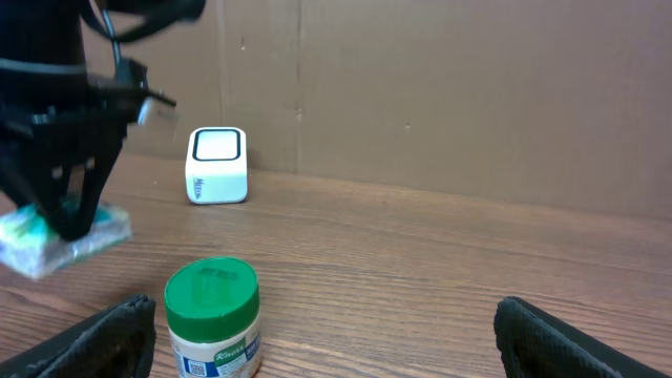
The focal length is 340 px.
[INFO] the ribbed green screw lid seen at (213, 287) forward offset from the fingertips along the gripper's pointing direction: 122 mm.
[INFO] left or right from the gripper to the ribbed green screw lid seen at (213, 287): Left.
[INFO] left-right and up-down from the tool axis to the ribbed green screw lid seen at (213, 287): 87 mm left, 97 mm down.
